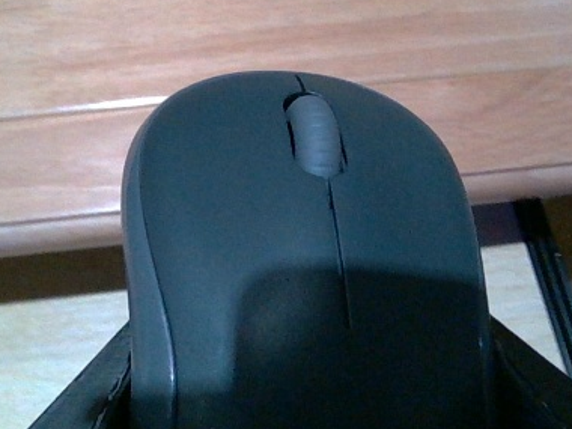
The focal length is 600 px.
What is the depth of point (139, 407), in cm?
7.8
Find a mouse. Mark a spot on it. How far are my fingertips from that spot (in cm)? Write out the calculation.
Where the fingertips would meet: pixel (301, 339), depth ≈ 10.0 cm
Mouse: pixel (312, 419), depth ≈ 7.3 cm
Forward = object depth − fingertip depth = 7.3 − 10.0 = -2.7 cm
Right of the fingertips ≈ -0.1 cm
Down from the fingertips ≈ 0.4 cm
Distance = √(forward² + right² + down²) = √((-2.7)² + (-0.1)² + 0.4²) = 2.7 cm
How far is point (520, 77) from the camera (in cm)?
21.7
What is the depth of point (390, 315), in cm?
8.1
